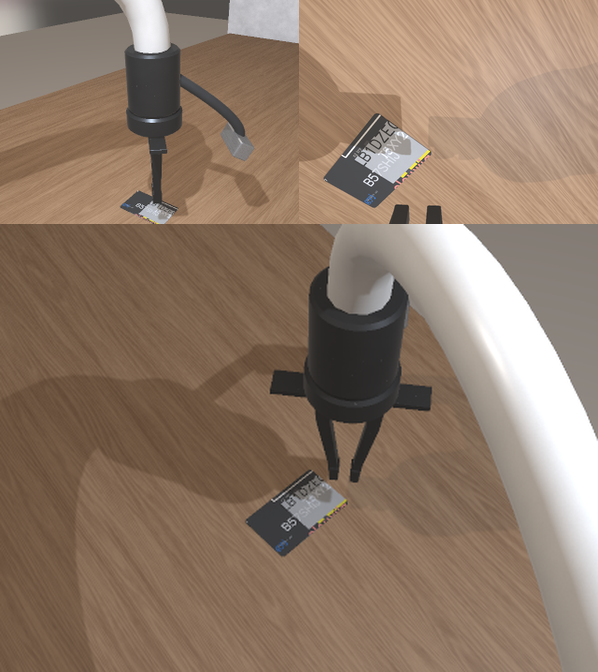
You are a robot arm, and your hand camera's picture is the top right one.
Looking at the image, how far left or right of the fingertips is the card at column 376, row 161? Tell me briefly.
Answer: Looks like 40 mm to the left.
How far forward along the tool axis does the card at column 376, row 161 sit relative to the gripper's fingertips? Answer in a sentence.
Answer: I'd say 55 mm.
